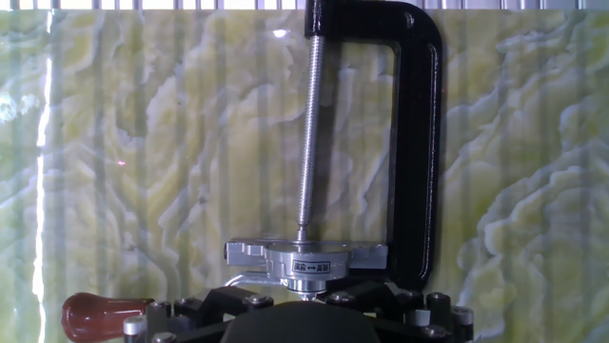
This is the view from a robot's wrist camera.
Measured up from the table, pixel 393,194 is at 1.5 centimetres.
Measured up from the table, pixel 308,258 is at 8.6 centimetres.
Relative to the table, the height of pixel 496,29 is 0.0 centimetres.
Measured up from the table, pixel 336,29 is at 2.0 centimetres.
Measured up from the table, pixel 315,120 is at 2.0 centimetres.
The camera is 42.4 centimetres above the table.
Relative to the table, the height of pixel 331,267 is 8.5 centimetres.
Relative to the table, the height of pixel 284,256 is 7.3 centimetres.
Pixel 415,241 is 1.6 centimetres above the table.
